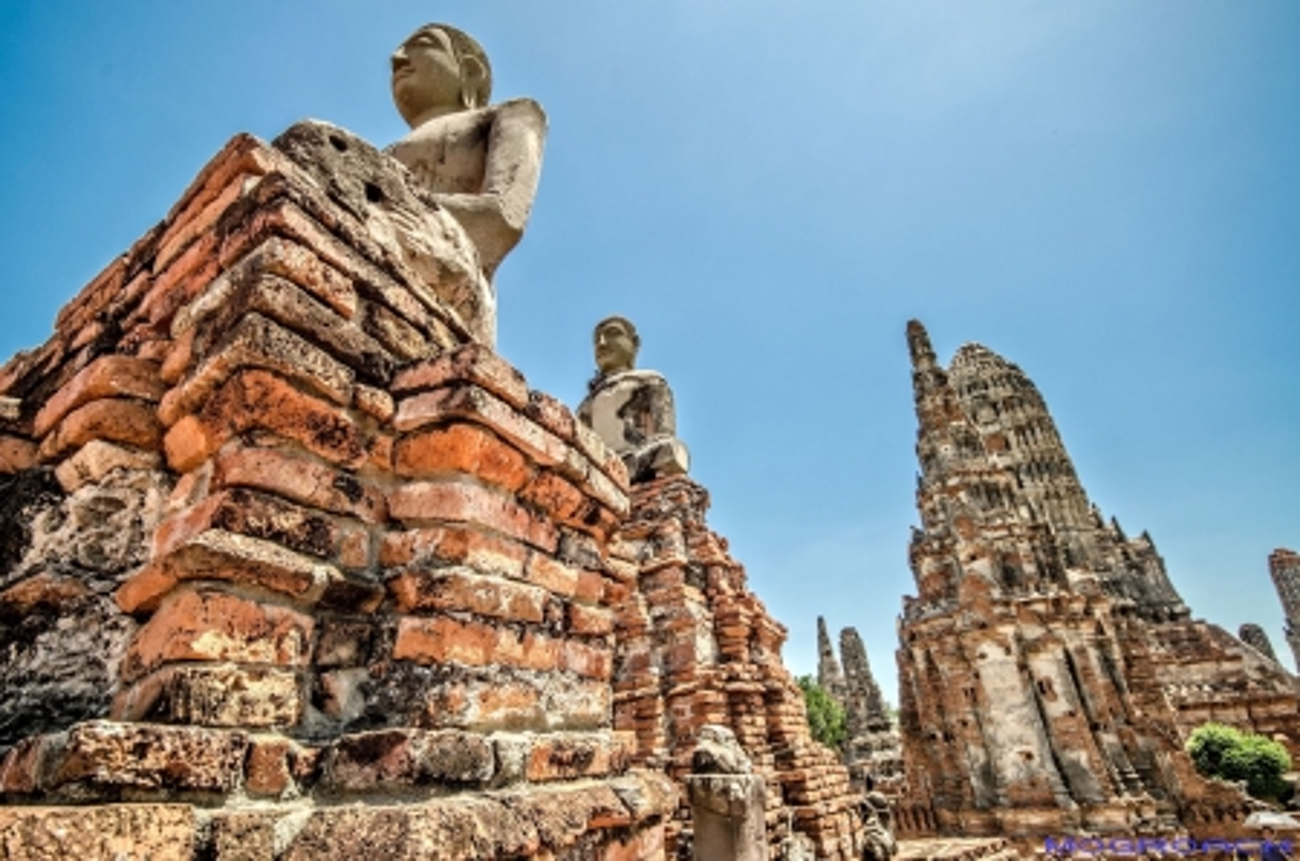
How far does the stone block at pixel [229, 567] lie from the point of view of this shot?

about 123 cm

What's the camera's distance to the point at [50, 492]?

about 154 cm

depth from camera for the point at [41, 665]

about 137 cm

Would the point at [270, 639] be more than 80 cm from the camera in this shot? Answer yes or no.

yes

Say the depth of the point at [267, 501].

about 131 cm

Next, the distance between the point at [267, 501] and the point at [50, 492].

about 54 cm

